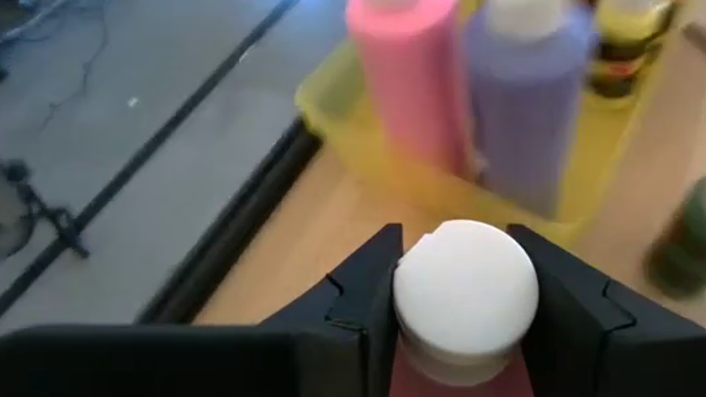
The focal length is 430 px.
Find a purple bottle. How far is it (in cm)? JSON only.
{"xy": [530, 36], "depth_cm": 14.7}
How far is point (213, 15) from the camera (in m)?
2.008
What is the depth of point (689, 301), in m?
0.225
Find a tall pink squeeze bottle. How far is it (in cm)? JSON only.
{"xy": [403, 0], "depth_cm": 17.3}
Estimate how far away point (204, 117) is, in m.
1.609
